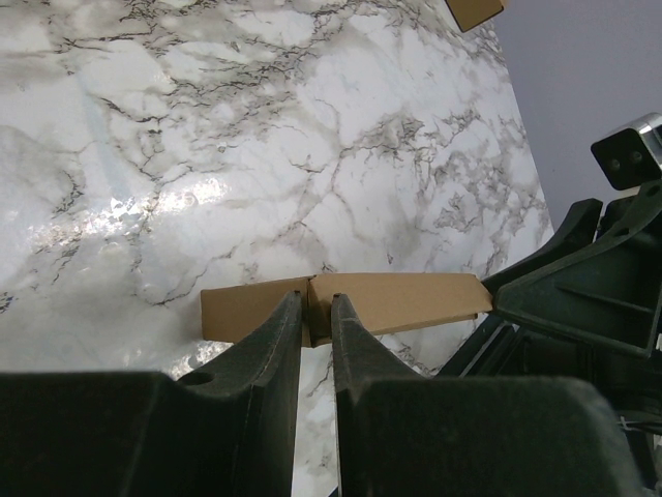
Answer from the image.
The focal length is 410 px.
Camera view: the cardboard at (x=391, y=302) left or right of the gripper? right
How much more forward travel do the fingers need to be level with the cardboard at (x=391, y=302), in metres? about 0.015 m
